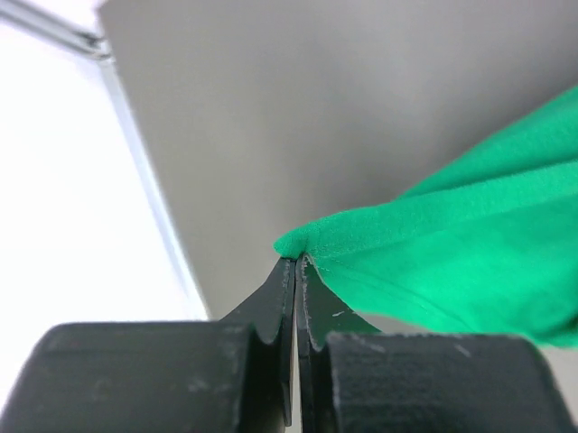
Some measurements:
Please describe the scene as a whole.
A piece of green fabric extends from the right side of the view towards the tips of a black gripper at the bottom. Behind it is a plain grey surface, and a bright white area with a pale edge lies to the left. Parts of the image are somewhat blurred.
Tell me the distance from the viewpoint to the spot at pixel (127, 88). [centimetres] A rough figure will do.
roughly 49 centimetres
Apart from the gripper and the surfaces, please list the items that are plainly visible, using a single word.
Cloth
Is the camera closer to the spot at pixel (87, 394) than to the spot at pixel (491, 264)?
yes
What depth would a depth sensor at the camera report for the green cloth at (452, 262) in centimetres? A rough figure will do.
roughly 34 centimetres
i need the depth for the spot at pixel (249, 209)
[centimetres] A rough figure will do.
roughly 44 centimetres
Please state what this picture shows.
The picture shows a dark gripper with its tips at the end of a green cloth, above a plain grey surface.
